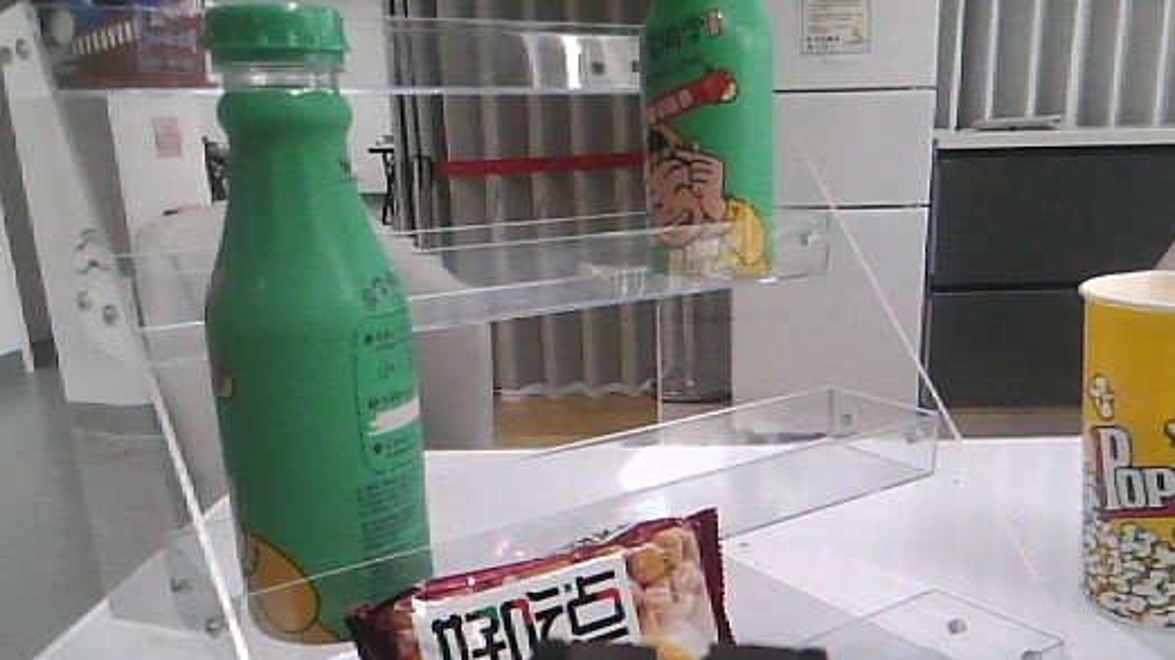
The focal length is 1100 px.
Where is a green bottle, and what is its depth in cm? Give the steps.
Location: (309, 325)
Edges: (208, 332), (405, 307)
Apparent size = √((405 - 208)² + (332 - 307)²) = 199 px
Actual size ≈ 6.2 cm
Distance = focal length · actual size / apparent size = 1100 · 6.2 / 199 = 34.3 cm
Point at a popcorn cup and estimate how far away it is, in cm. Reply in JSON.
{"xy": [1160, 494], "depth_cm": 57.0}
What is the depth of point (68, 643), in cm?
60.9
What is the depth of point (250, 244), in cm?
34.9
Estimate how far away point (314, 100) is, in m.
0.341
